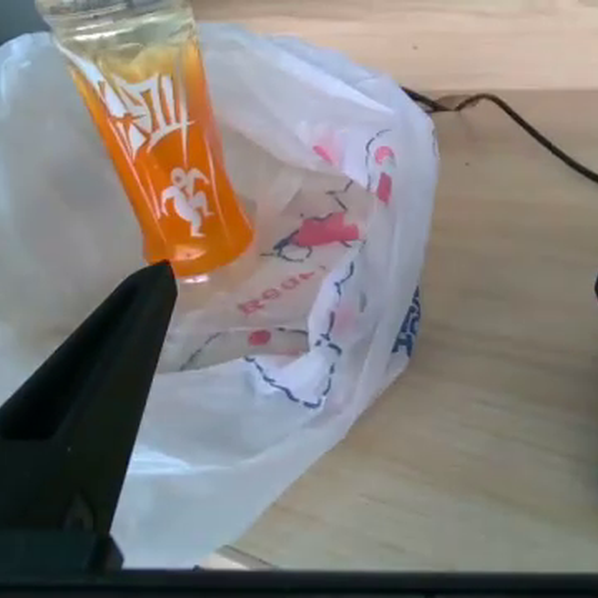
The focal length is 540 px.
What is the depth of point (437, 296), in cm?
29.7
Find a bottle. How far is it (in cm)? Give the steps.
Location: (161, 166)
Opposite edges: (104, 145), (210, 100)
Size in the image = sqrt((210 - 104)^2 + (145 - 100)^2) = 115 px
Physical size ≈ 6.1 cm
Depth = focal length * physical size / size in the image = 540 * 6.1 / 115 = 28.6 cm
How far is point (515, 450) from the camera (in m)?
0.214
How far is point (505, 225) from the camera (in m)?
0.342
